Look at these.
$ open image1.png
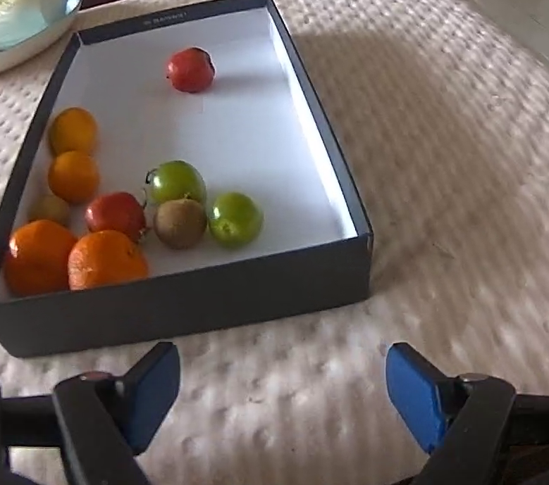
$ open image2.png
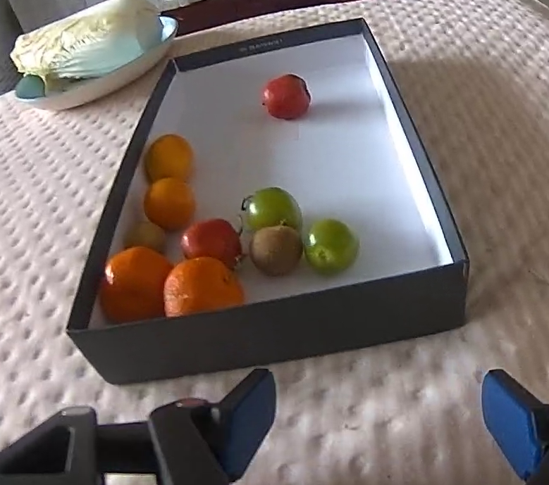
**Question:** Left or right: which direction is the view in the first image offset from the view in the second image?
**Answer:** right

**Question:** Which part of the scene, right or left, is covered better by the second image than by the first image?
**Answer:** left

